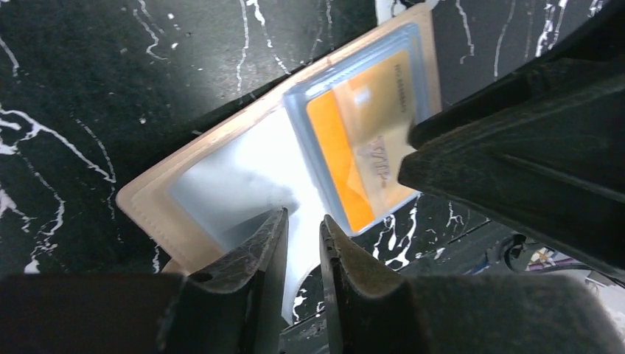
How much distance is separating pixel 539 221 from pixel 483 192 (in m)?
0.021

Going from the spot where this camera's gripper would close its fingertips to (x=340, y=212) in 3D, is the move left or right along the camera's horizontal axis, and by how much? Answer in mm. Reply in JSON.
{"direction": "right", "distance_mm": 20}

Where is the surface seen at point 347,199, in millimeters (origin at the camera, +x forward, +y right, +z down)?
(167, 21, 10)

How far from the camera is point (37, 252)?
120 mm

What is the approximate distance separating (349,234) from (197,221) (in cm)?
8.6

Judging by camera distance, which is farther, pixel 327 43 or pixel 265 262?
pixel 327 43

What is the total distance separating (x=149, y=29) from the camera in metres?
0.105

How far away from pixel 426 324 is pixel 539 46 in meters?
0.248

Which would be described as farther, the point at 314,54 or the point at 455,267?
the point at 455,267

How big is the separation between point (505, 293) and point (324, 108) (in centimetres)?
11.5

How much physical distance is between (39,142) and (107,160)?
0.80 inches

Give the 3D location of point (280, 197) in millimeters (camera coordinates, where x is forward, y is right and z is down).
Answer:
(151, -12, 8)

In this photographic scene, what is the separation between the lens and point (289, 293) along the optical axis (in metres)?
0.198

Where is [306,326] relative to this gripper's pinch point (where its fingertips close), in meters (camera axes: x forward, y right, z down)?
(0.080, 0.002, 0.088)

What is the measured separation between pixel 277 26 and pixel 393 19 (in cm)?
5.8

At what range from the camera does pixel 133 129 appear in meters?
0.116

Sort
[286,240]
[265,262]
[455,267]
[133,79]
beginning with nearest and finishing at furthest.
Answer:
[265,262], [133,79], [286,240], [455,267]

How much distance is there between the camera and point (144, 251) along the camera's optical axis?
0.140 metres

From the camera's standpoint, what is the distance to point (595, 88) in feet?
0.291

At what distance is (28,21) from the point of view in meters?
0.090

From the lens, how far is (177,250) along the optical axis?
13.9 centimetres

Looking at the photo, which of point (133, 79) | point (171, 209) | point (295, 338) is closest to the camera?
point (133, 79)

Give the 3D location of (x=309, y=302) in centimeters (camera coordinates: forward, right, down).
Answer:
(21.8, 0.2, 8.4)

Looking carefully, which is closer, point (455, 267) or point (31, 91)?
point (31, 91)

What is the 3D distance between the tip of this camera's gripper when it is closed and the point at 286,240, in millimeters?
15

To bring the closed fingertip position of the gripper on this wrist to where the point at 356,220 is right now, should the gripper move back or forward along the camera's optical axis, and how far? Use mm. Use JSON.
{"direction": "forward", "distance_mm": 27}

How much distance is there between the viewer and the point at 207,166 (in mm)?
130
